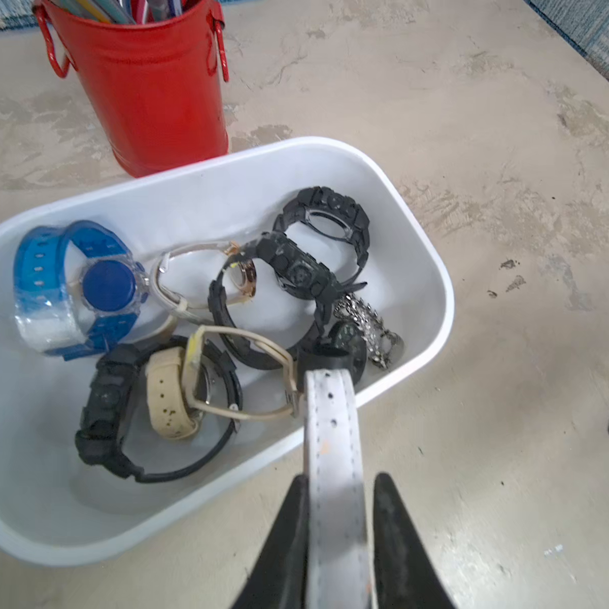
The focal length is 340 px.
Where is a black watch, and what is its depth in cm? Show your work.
Position in the image: (320, 201)
Edges: (293, 199), (368, 257)
Span in the image = sqrt((368 - 293)^2 + (257 - 199)^2) = 95 px
Physical span: about 6.4 cm
Depth = focal length * physical span / span in the image = 340 * 6.4 / 95 = 22.9 cm
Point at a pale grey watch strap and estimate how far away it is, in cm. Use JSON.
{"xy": [337, 565], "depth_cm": 7.3}
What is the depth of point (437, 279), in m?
0.209
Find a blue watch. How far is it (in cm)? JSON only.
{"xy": [53, 331], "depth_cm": 14.9}
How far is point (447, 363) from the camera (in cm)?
25.5
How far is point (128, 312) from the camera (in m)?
0.207
